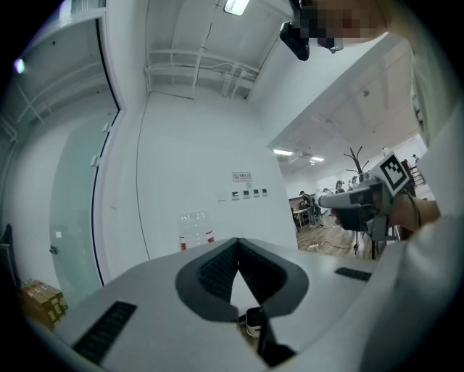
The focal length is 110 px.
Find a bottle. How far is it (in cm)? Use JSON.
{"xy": [193, 231], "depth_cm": 65.9}
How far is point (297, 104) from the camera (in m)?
1.02
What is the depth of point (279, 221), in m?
1.29
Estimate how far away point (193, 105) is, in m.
1.33
